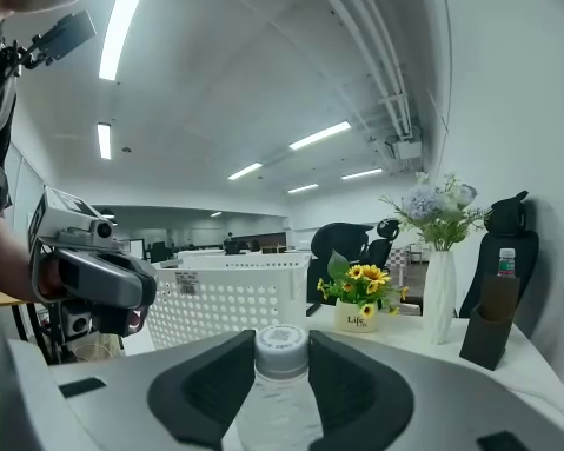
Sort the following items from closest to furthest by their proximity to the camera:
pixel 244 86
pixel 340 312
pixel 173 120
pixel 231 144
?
1. pixel 340 312
2. pixel 244 86
3. pixel 173 120
4. pixel 231 144

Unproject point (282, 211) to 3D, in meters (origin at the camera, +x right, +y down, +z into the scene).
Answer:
(0.001, -0.567, 7.127)

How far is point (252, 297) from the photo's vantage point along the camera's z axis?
23.6 centimetres

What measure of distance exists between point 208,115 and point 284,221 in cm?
453.8

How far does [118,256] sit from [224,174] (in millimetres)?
6190

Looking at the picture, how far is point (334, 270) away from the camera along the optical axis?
17.74 inches

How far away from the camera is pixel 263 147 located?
4827 millimetres

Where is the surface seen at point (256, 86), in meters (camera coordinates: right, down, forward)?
(-0.446, -2.475, 2.767)

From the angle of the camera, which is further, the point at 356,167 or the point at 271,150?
the point at 356,167

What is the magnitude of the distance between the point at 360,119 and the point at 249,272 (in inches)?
137.12

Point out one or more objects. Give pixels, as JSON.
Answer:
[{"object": "white cap", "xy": [282, 342]}]

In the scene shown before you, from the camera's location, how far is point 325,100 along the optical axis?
123.94 inches

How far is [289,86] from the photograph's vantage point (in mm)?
2805

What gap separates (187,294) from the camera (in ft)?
0.85

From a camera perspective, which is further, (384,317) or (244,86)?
(244,86)

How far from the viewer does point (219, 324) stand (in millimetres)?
248

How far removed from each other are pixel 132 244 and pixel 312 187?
5.76 metres

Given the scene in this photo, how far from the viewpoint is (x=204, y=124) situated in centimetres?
359.8
